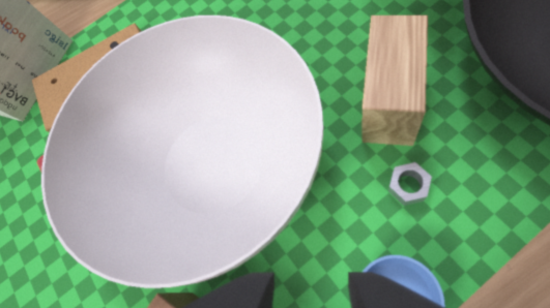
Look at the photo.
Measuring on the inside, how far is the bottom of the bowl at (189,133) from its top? 1.8 inches.
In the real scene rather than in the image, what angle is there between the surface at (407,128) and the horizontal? 90 degrees.
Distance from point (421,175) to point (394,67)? 2.3 inches.
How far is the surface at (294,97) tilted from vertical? 42 degrees.
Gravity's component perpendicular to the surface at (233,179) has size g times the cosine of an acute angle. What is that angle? 0 degrees.
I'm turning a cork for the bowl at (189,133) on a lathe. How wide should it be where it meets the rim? 5.6 inches.
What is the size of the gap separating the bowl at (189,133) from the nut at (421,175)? 1.7 inches.
